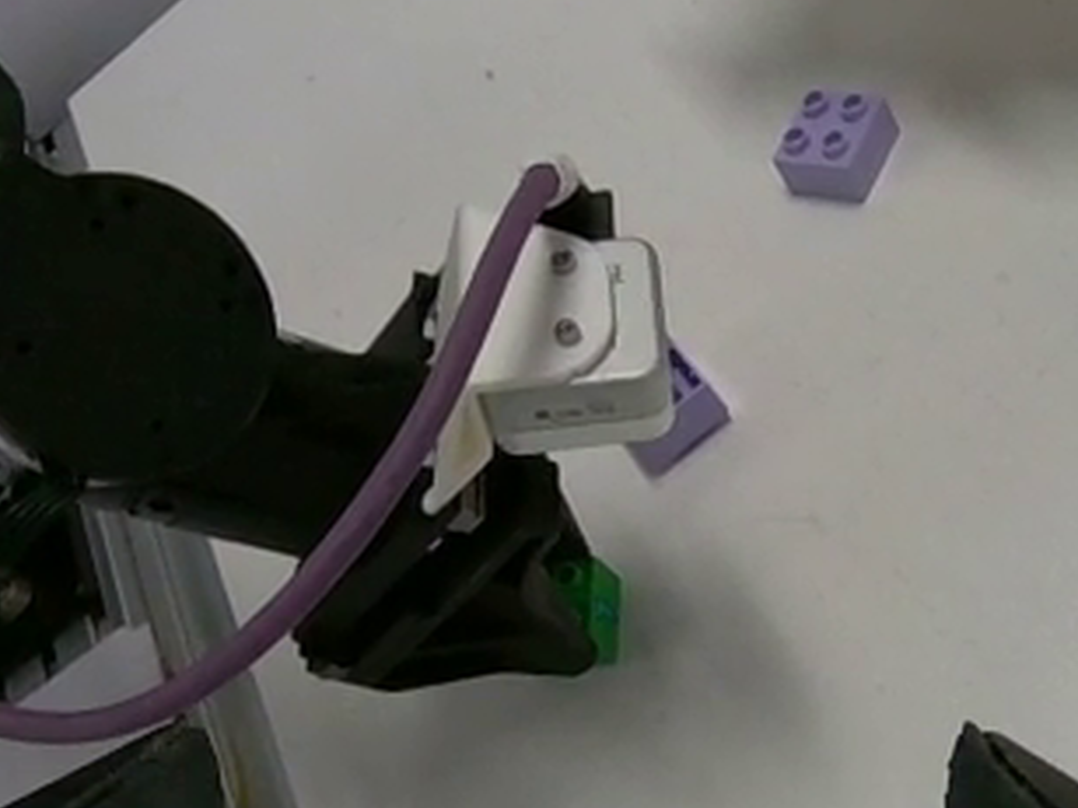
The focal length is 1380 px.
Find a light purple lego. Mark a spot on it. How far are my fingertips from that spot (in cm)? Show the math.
Where the fingertips would meet: pixel (583, 761), depth ≈ 14.9 cm
Light purple lego: pixel (838, 141), depth ≈ 47.7 cm
Forward = object depth − fingertip depth = 47.7 − 14.9 = 32.8 cm
Right of the fingertips ≈ 7.5 cm
Down from the fingertips ≈ -17.9 cm
Straight-line distance = √(forward² + right² + down²) = √(32.8² + 7.5² + (-17.9)²) = 38.1 cm
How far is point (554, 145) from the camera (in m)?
0.575
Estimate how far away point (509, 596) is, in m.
0.371
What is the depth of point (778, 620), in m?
0.433
